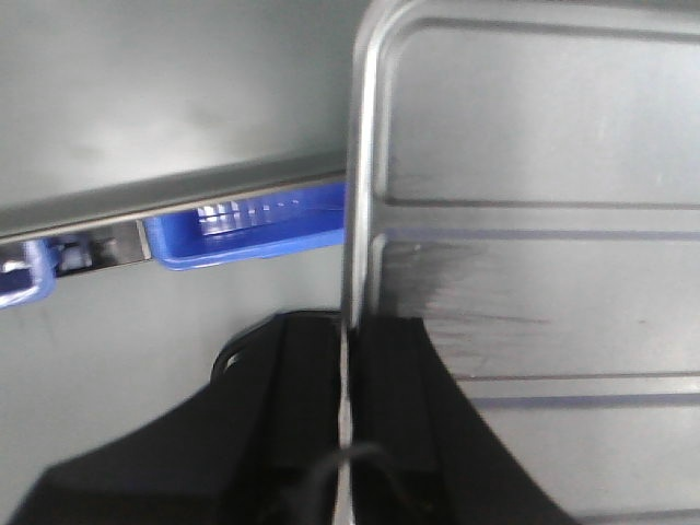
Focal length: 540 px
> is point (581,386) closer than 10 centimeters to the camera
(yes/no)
no
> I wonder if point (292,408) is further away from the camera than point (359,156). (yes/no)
no
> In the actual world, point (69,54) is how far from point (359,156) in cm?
14.8 centimeters
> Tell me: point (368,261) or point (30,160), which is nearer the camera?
point (368,261)
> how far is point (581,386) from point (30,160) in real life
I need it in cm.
20.6 centimeters
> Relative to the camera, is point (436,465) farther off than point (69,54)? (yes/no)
no
